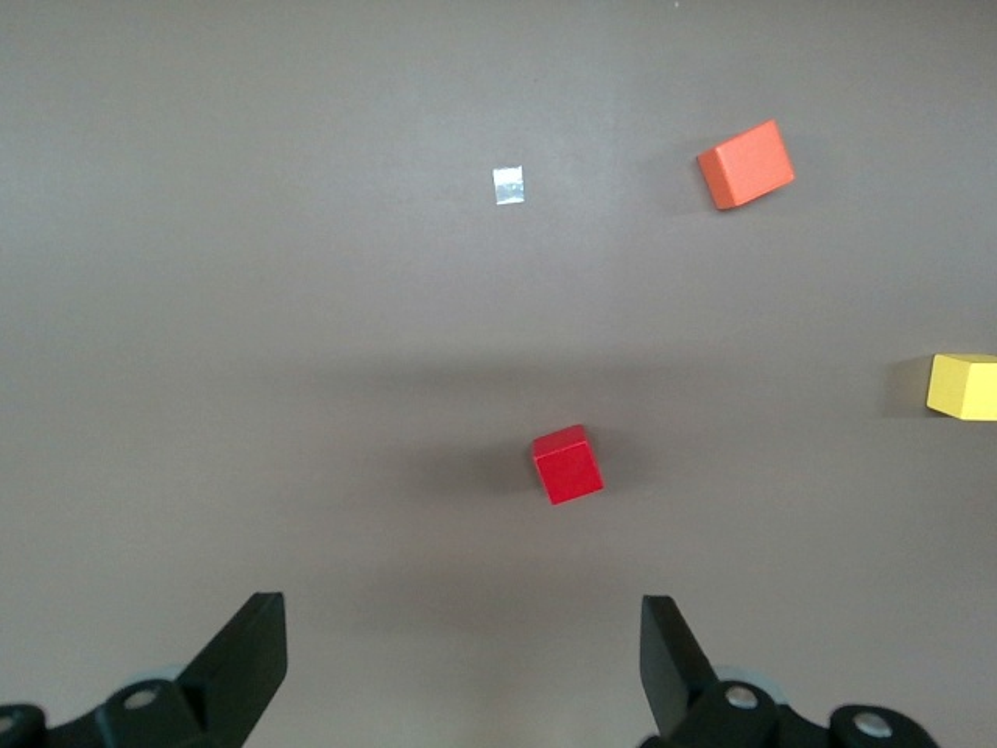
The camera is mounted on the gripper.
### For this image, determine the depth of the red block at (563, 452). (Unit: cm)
Its depth is about 51.9 cm.

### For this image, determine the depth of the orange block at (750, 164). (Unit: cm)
Its depth is about 46.3 cm.

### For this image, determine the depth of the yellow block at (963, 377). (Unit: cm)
Its depth is about 50.6 cm.

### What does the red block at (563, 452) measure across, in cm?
Somewhere near 5.0 cm.

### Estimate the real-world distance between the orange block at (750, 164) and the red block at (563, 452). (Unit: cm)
About 27.3 cm apart.

